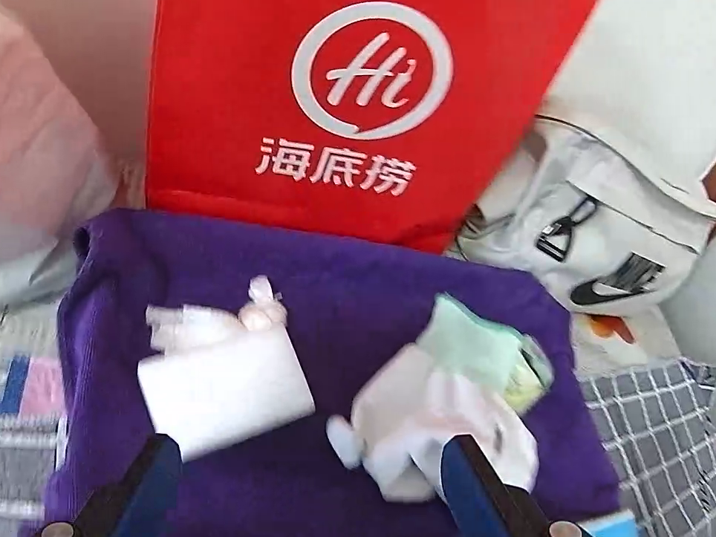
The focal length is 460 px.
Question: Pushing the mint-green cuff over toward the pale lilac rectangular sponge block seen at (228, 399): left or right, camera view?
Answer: left

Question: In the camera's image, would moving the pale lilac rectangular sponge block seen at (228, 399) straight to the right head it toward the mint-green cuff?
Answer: yes

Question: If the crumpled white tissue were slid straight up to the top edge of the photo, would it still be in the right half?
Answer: no

